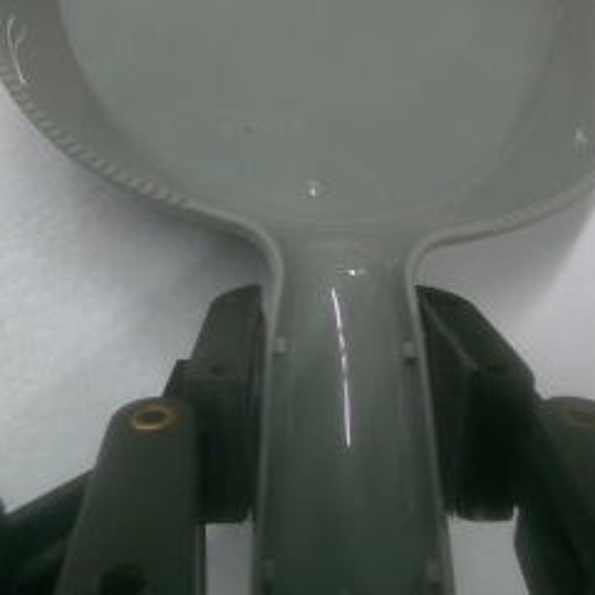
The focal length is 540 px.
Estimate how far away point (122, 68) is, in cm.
14.4
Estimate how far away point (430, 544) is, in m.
0.07
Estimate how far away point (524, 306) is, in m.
0.14
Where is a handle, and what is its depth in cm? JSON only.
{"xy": [353, 539], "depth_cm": 7.1}
